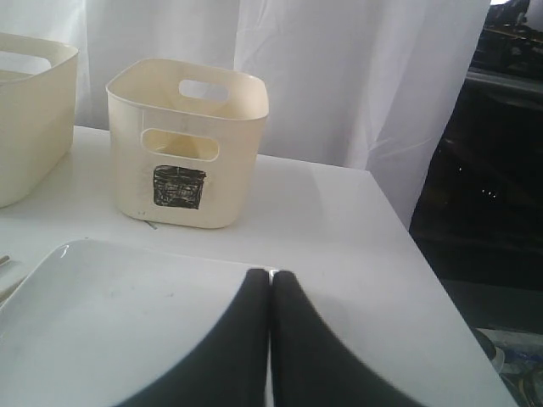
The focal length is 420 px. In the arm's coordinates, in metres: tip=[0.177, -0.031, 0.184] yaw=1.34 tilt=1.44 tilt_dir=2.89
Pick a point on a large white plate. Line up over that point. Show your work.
Large white plate: at (106, 315)
Where the gripper would land: below the image
Error right in the image ~ -0.115 m
Error up in the image ~ 0.189 m
Image right, in the arm's axes = (cos(yaw), sin(yaw)) = (cos(1.34), sin(1.34)) = (0.229, 0.973)
Image up, in the arm's axes = (-sin(yaw), cos(yaw)) = (-0.973, 0.229)
Move = error right * image right + error up * image up = -0.115 * (0.229, 0.973) + 0.189 * (-0.973, 0.229) = (-0.210, -0.069) m
New position = tip + move = (0.177, -0.031) + (-0.210, -0.069) = (-0.033, -0.100) m
Distance to move = sqrt((-0.210)**2 + (-0.069)**2) = 0.221 m
Already lined up (within 0.02 m)? 0.221 >= 0.02, so no
